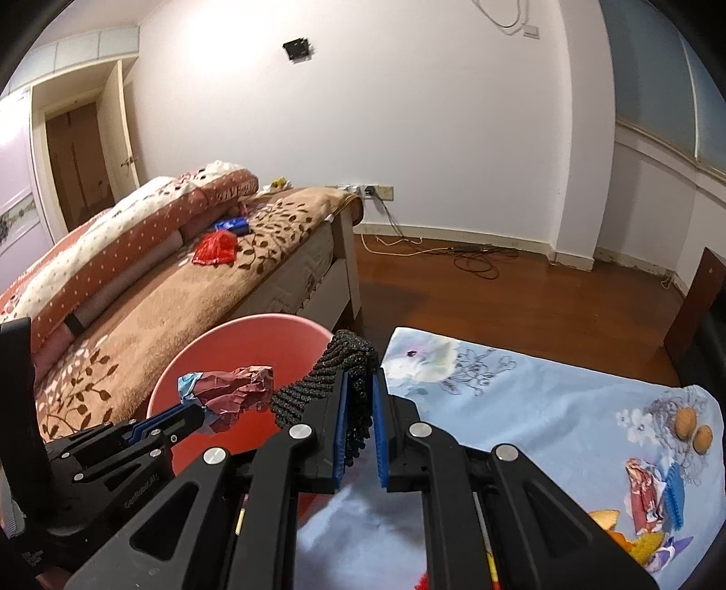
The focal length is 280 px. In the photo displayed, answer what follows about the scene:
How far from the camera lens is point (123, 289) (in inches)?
16.94

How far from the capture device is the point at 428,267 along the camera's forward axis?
4.595 ft

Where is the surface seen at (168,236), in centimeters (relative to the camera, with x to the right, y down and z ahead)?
(-44.2, -16.4, 51.7)

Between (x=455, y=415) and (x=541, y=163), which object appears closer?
(x=455, y=415)

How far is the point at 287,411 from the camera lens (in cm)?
13.1

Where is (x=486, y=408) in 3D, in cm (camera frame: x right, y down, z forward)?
(12.0, 9.6, 23.7)

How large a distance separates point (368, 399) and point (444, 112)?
1.56 metres

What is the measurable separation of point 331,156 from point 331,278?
1064 mm

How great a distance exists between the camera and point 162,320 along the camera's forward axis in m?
0.37

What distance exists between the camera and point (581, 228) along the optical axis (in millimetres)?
1152

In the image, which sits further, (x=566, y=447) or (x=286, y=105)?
(x=286, y=105)

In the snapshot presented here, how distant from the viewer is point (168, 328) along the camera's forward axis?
35.9 cm

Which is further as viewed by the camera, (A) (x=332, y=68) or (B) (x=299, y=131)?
(B) (x=299, y=131)

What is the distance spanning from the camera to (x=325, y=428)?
8.3cm

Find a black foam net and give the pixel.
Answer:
(331, 377)

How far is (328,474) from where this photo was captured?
66 mm

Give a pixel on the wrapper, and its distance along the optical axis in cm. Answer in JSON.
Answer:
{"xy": [232, 393], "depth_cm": 19.2}

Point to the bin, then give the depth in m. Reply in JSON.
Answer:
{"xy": [213, 350], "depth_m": 0.311}

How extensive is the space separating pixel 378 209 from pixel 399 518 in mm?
1661

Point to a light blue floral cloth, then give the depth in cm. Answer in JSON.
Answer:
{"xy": [522, 409], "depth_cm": 22.8}

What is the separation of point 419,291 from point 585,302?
891mm
